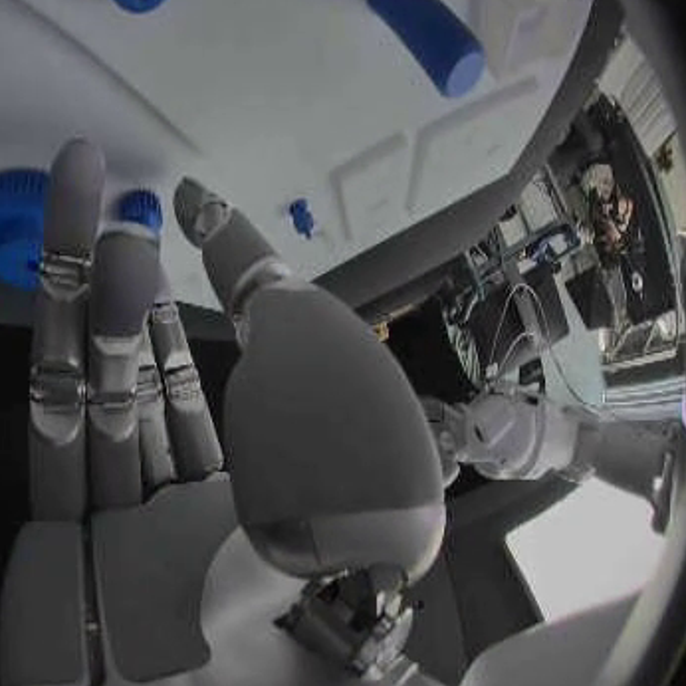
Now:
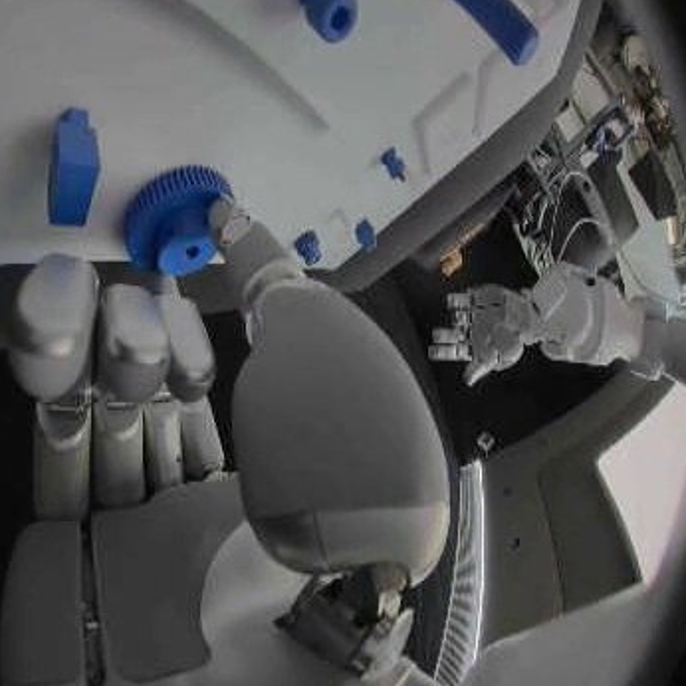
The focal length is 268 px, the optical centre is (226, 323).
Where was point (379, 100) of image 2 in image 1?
[281, 135]
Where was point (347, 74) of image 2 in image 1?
[228, 87]
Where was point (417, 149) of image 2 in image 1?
[335, 209]
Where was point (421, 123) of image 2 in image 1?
[339, 180]
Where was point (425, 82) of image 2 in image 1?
[345, 130]
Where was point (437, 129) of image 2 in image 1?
[358, 191]
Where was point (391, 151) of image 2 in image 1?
[301, 203]
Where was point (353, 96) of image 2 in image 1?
[241, 119]
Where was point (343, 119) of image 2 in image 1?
[228, 147]
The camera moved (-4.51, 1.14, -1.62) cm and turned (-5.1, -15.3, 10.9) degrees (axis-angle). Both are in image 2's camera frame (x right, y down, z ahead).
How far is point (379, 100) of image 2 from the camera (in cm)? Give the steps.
Same point in image 1: (281, 135)
Lens distortion: too large to triangulate
Depth ≈ 11.4 cm
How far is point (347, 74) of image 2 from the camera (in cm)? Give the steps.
Same point in image 1: (228, 87)
Lens distortion: too large to triangulate
Depth ≈ 9.1 cm
